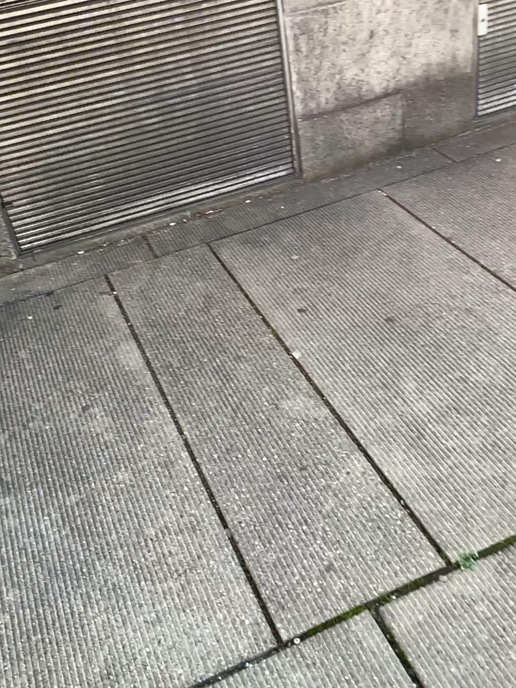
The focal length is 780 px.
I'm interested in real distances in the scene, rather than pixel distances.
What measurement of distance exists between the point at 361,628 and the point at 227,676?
0.93ft

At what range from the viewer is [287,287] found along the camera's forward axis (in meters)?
2.66

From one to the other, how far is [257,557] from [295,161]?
6.14ft

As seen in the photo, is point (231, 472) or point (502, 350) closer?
point (231, 472)

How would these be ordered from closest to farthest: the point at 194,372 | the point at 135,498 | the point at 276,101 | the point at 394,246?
the point at 135,498
the point at 194,372
the point at 394,246
the point at 276,101

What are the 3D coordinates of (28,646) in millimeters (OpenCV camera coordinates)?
(-485, 639, 1684)

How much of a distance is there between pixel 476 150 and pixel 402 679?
2.41 m

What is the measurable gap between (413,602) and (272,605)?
0.97 feet

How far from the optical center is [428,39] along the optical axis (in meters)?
3.10

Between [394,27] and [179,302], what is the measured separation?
1395 mm

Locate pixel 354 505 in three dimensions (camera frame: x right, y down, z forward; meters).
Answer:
(0.23, 0.38, 1.86)

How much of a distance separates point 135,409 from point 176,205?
3.67 ft

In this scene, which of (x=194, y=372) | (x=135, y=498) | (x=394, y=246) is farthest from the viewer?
(x=394, y=246)

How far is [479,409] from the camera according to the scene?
2040mm

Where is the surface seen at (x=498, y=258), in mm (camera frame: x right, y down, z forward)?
(813, -291, 2616)

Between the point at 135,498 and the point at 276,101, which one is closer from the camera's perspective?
the point at 135,498

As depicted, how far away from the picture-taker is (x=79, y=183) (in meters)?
2.94

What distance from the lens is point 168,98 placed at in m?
2.89

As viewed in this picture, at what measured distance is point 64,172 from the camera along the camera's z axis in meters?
2.90

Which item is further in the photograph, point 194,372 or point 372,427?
point 194,372

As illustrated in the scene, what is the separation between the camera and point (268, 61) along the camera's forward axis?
293 cm

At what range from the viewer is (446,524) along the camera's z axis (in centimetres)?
176

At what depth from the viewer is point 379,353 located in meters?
2.29
